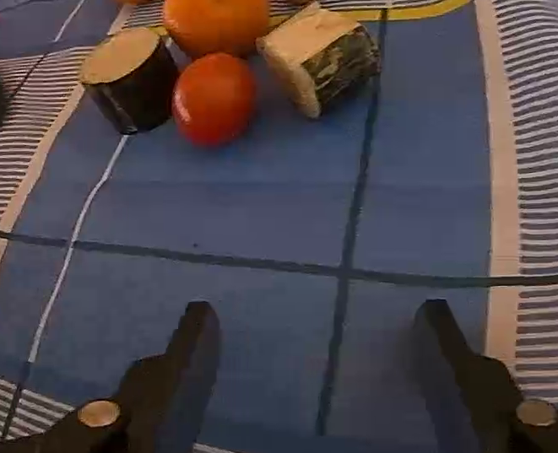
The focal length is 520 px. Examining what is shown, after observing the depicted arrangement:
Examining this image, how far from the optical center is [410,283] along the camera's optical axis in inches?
5.09

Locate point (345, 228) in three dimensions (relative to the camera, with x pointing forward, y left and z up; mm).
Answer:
(143, -18, -1)

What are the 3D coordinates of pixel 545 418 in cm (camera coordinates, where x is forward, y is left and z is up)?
(7.2, -4.2, -3.2)

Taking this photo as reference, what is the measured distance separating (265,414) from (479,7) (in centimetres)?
14.8

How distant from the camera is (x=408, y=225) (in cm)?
13.7

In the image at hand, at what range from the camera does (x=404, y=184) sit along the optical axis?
0.144 m

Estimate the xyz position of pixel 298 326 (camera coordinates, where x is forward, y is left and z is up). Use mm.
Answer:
(132, -5, -26)

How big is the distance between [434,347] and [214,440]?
0.060 m

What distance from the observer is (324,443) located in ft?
0.380

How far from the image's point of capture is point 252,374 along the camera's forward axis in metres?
0.129

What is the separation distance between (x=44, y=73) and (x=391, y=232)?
188 millimetres

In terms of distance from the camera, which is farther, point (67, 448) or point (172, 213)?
point (172, 213)

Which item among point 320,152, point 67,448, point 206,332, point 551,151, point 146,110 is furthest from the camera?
point 146,110

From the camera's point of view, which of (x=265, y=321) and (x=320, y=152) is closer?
(x=265, y=321)

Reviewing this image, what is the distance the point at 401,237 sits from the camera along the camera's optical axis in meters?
0.136

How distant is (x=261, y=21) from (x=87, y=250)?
0.101 metres

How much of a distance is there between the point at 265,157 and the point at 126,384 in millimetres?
94

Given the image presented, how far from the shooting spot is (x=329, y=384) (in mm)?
123

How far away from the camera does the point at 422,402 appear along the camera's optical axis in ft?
0.374

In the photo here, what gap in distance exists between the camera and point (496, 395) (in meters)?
0.081

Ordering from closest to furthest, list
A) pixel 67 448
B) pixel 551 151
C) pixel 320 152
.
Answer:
pixel 67 448, pixel 551 151, pixel 320 152

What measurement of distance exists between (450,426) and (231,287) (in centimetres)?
7.5
